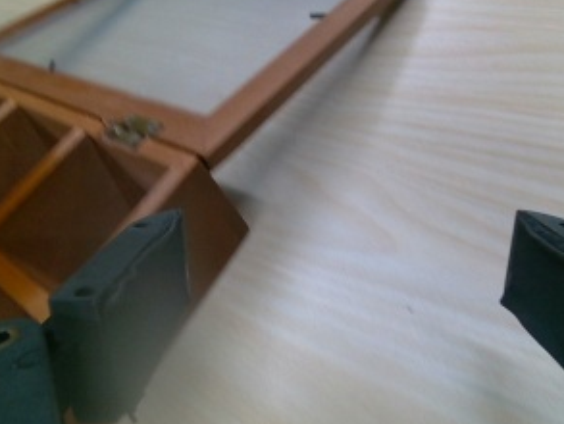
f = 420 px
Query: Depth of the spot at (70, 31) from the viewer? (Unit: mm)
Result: 364 millimeters
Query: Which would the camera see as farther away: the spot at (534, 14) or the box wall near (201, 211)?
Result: the spot at (534, 14)
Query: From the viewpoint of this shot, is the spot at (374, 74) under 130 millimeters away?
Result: no
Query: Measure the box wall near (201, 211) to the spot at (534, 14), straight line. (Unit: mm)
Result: 199 millimeters
